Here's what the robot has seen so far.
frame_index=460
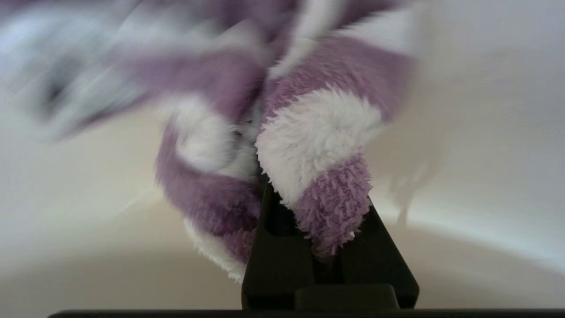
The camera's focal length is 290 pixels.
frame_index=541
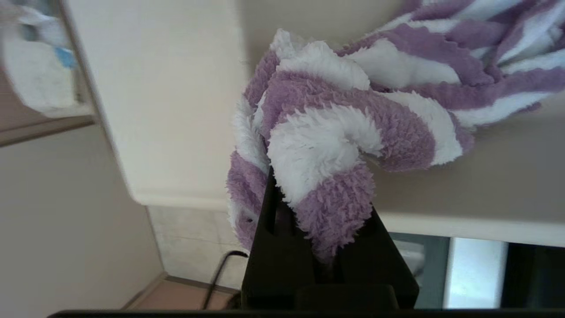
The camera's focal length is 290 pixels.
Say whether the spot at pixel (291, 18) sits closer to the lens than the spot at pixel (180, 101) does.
yes

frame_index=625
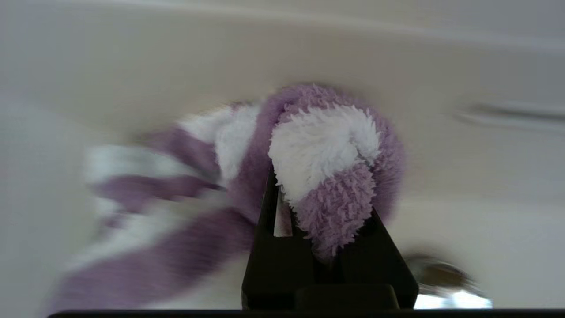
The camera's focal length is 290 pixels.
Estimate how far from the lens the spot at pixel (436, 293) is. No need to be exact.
19 cm

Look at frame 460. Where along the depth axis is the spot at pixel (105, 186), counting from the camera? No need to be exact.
23 cm

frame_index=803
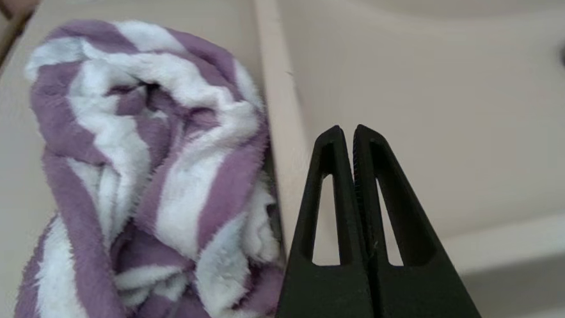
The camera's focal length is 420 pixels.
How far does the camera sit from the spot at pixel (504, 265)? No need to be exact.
14 cm

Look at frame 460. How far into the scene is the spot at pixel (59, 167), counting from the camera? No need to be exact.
22 cm

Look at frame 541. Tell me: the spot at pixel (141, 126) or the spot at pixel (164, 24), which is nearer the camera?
the spot at pixel (164, 24)

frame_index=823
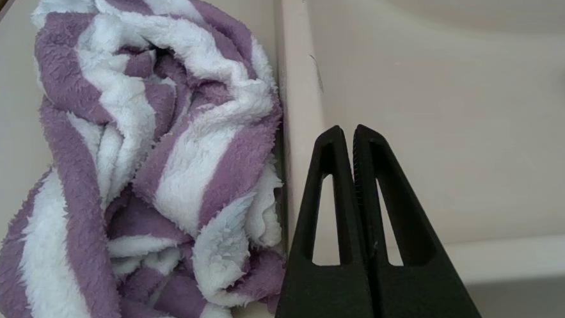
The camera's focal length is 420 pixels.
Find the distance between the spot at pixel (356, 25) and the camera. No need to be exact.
37 cm

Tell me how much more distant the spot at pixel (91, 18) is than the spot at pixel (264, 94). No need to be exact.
4 cm

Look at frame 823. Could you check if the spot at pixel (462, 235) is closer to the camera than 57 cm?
yes

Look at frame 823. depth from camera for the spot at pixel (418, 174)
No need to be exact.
29 cm

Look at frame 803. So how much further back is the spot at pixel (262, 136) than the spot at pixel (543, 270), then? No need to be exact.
7 cm

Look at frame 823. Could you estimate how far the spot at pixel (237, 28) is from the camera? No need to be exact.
26 cm

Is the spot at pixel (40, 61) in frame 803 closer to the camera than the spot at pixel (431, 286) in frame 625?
no

